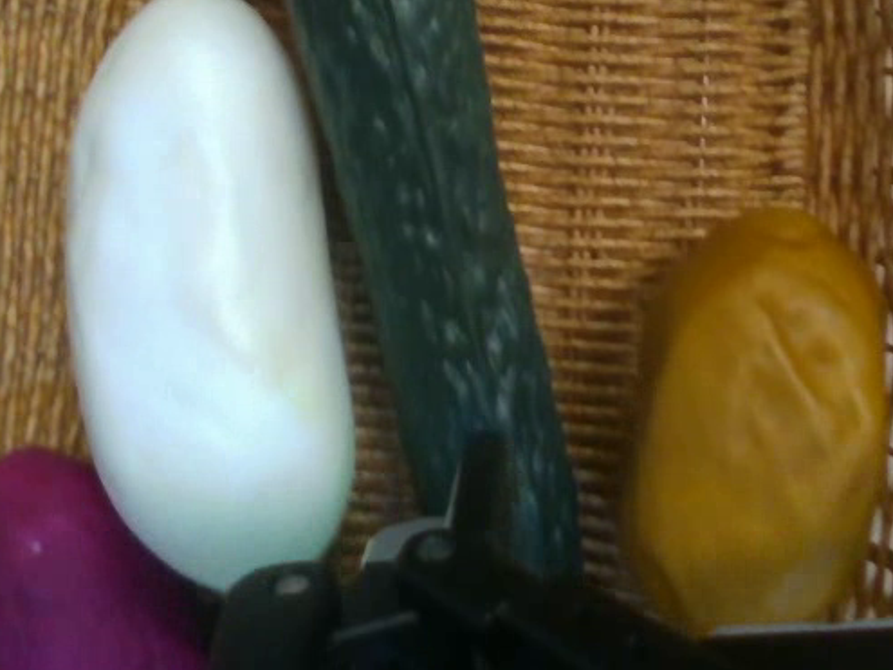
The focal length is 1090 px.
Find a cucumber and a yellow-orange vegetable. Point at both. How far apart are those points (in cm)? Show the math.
Cucumber: at (428, 233), depth ≈ 22.7 cm
Yellow-orange vegetable: at (762, 407), depth ≈ 22.2 cm
Offset in the image plane ≈ 7.7 cm
Depth offset = 22.7 − 22.2 = 0.5 cm
Straight-line distance = √(offset in the image plane² + depth offset²) = √(7.7² + 0.5²) = 7.7 cm
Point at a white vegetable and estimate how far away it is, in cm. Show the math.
Location: (201, 325)
Edge pixels: (67, 304), (331, 266)
Size in pixels = √((331 − 67)² + (304 − 266)²) = 267 px
Real size ≈ 5.3 cm
Depth = focal length × real size ÷ size in pixels = 1090 × 5.3 ÷ 267 = 21.6 cm
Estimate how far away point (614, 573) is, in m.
0.268
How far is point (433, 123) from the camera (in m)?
0.224
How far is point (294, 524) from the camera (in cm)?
22.8
